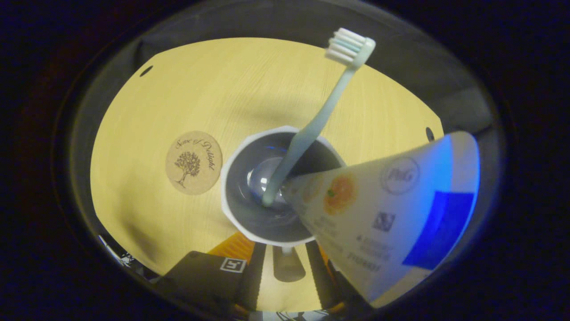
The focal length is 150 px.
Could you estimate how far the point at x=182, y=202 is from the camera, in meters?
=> 0.172 m
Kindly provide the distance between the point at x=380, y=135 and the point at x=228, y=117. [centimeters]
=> 29.2 cm
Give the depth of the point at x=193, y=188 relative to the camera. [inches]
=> 7.0 in
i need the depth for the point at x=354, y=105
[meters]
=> 0.246 m
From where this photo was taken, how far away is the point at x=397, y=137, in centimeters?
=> 24.7 cm
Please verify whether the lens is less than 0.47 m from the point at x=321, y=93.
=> Yes
